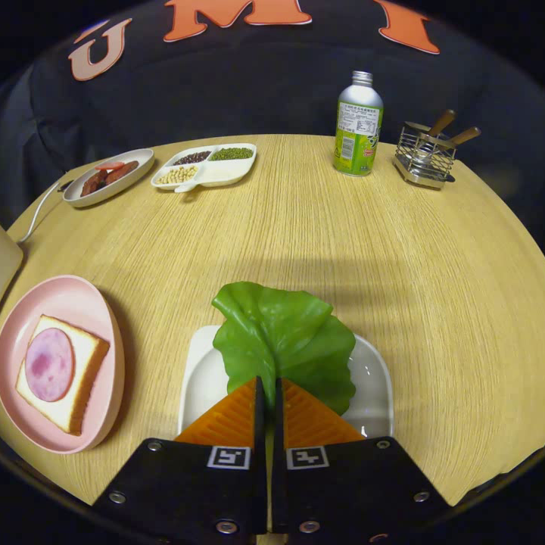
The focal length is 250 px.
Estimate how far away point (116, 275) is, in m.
0.233
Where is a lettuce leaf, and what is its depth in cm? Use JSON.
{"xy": [282, 337], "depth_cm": 14.9}
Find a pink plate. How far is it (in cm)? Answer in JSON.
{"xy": [63, 297], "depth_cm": 19.9}
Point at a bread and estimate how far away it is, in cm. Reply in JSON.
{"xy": [84, 349], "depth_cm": 15.3}
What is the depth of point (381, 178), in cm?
30.8
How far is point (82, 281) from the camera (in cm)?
18.8
